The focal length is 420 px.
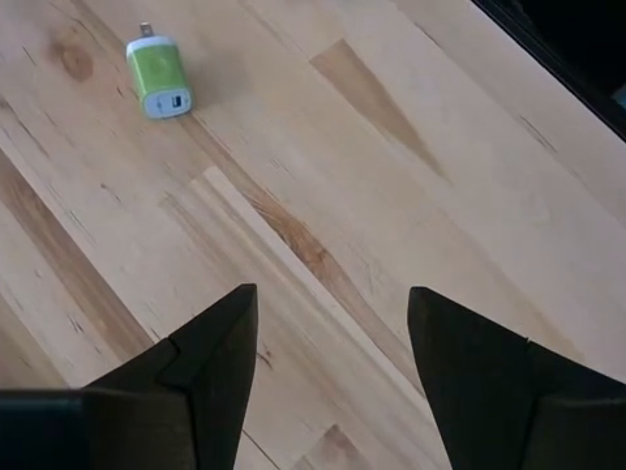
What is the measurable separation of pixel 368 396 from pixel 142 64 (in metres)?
0.22

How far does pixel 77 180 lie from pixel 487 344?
0.23 meters

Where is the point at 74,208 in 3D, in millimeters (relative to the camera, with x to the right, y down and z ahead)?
(-133, -15, 230)

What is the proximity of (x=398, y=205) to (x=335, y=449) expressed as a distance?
0.463ft

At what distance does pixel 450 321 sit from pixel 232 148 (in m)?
0.20

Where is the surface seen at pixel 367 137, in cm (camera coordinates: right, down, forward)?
(3.4, -6.2, 27.0)

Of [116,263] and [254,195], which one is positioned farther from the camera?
[254,195]

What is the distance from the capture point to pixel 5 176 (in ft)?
0.75

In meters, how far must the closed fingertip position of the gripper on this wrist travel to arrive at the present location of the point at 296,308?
0.13

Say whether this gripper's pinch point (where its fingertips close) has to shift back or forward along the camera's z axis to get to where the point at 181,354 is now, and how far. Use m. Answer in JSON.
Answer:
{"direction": "back", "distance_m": 0.041}

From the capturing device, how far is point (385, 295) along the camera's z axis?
0.24 m

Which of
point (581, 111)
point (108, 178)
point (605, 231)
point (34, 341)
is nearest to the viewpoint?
point (34, 341)

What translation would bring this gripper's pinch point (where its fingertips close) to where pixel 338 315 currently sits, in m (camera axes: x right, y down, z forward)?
(0.008, 0.024, 0.126)

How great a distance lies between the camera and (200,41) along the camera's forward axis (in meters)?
0.27

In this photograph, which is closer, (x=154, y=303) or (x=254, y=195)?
(x=154, y=303)

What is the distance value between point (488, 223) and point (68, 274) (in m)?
0.24

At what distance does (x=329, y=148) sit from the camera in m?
0.26

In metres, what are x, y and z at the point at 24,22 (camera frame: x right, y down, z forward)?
(-0.182, -0.134, 0.257)

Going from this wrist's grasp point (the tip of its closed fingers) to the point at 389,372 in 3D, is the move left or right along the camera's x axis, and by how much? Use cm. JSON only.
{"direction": "right", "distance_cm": 3.6}

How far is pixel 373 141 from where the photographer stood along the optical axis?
270 millimetres

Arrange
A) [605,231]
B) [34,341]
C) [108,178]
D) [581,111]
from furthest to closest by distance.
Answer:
[581,111] > [605,231] > [108,178] > [34,341]

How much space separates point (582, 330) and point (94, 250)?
0.28m

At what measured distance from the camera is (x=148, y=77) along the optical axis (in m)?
0.23

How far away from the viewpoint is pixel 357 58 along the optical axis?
286 mm

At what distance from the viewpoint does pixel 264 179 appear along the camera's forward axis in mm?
252

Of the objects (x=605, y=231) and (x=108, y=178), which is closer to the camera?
(x=108, y=178)

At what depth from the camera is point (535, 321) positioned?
25.1 cm
